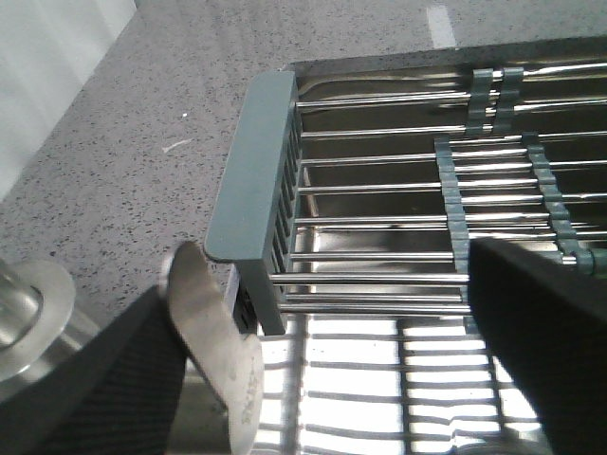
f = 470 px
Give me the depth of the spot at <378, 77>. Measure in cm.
37.8 cm
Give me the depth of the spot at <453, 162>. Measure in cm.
36.9 cm
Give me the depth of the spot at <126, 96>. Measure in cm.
42.1 cm
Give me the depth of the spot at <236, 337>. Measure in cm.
13.5 cm
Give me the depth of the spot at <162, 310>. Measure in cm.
10.0 cm
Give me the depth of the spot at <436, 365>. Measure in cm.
34.5 cm
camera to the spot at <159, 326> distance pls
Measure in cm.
9.8 cm
